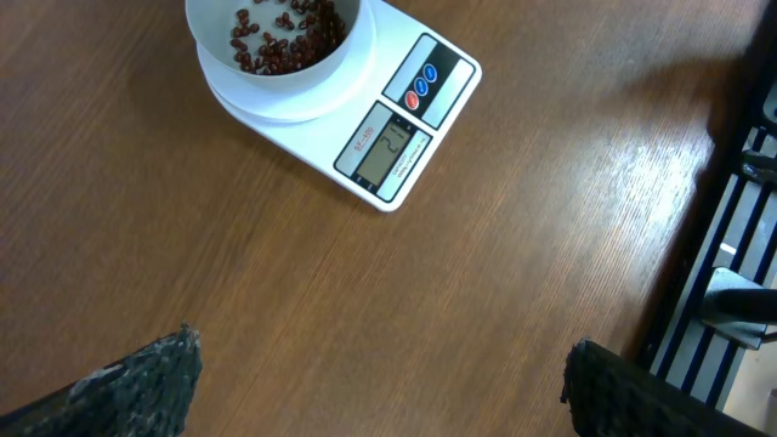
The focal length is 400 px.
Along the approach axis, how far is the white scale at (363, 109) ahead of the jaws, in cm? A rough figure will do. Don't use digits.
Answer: twenty-six centimetres
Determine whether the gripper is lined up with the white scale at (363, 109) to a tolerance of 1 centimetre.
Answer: no
